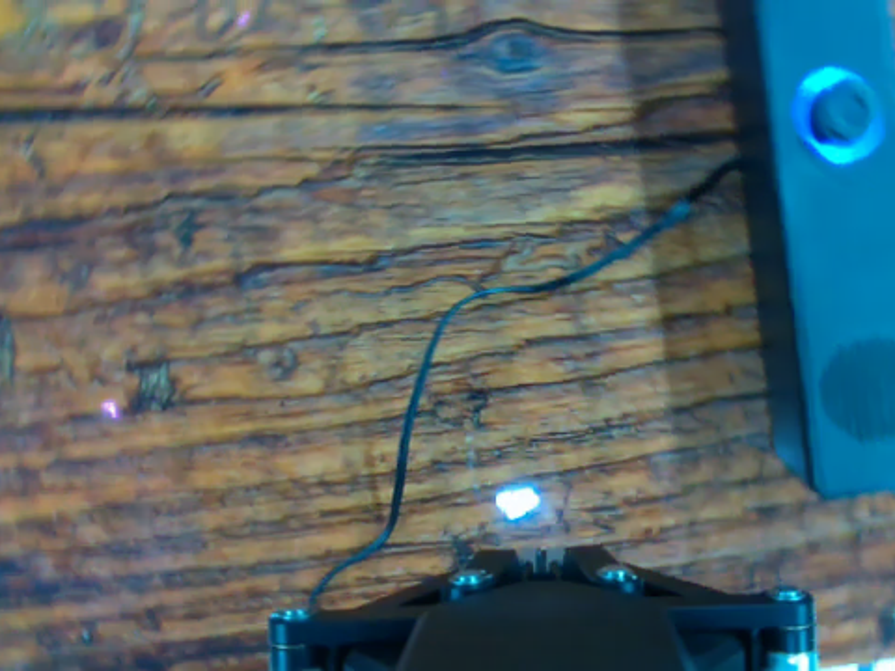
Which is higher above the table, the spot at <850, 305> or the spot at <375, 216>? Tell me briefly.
It's the spot at <850, 305>.
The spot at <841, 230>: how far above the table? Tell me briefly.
It's 5.5 cm up.
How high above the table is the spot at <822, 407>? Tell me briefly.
Its height is 5.7 cm.
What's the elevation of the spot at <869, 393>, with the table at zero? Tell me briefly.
It's 5.7 cm up.
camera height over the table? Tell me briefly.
The camera is at 41.3 cm.
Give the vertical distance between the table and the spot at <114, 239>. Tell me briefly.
It's 0.0 cm up.
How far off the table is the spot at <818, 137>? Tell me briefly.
Its height is 5.7 cm.
